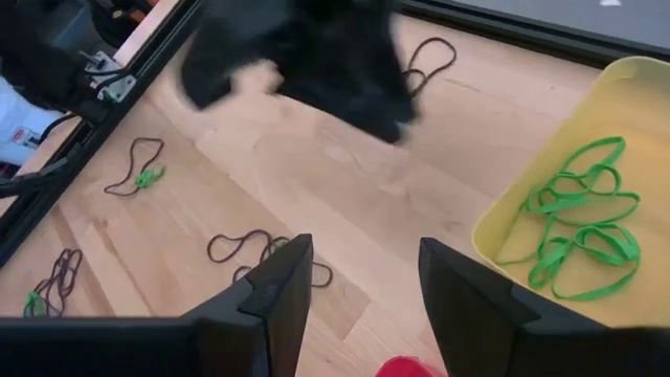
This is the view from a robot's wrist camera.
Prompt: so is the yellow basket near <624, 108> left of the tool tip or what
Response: no

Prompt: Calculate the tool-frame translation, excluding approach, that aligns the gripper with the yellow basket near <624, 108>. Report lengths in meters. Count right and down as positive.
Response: 0.229, -0.021

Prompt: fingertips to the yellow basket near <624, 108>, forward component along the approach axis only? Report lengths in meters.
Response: 0.190

